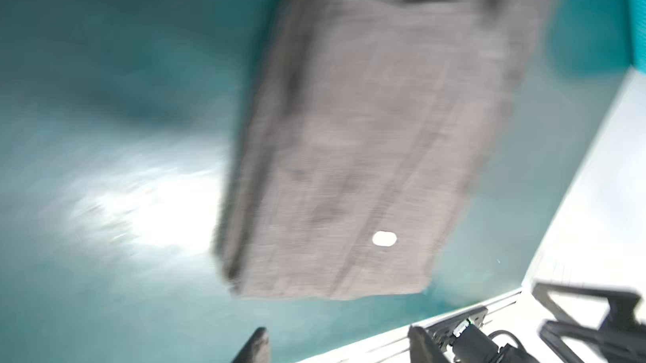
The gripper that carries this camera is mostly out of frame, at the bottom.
Prompt: Please give the three-axis offset from the jaws to the cloth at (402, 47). Answer in cm. Answer in a sentence.
Response: Move 3 cm right, 9 cm up and 9 cm forward.

Prompt: Quick one: fingertip distance to the white button in cm? Answer in a sentence.
Response: I'd put it at 12 cm.

